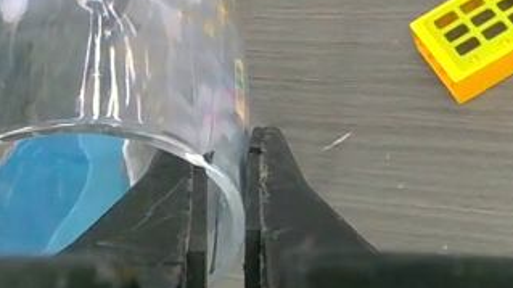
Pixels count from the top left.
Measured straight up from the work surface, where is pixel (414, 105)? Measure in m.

0.000 m

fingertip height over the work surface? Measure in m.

0.343 m

